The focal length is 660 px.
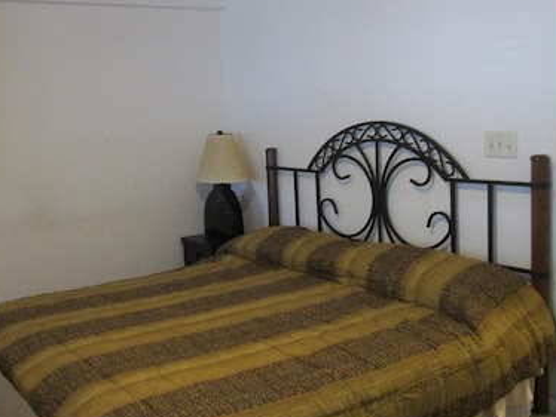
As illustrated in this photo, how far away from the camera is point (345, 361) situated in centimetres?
219

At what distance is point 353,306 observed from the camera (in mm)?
2737

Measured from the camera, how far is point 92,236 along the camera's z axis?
3.90 meters

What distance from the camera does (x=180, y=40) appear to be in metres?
4.13

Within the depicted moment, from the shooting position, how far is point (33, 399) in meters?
2.08

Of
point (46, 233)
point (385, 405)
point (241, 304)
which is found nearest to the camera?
point (385, 405)

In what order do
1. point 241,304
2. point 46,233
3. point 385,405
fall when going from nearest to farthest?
point 385,405 → point 241,304 → point 46,233

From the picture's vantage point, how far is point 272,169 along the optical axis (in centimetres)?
396

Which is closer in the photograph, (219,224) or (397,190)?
(397,190)

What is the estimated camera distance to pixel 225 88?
4.37 metres

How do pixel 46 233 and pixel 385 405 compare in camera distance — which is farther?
pixel 46 233

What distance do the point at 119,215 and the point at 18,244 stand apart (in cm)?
63

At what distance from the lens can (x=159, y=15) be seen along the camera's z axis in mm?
4012

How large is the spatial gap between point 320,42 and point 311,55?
97 millimetres

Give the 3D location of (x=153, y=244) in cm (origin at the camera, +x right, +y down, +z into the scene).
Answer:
(-79, 23, 416)

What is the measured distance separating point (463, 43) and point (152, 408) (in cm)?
204

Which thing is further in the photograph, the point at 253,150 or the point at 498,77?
the point at 253,150

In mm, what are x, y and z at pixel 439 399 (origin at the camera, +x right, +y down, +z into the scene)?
(518, 620, 2219)

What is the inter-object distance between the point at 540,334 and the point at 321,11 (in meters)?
1.96

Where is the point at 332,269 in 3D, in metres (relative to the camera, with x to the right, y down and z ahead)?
(0.25, 0.28, 3.09)

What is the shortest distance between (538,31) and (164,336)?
73.7 inches

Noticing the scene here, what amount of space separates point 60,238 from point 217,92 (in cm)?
141

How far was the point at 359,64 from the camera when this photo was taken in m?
3.39
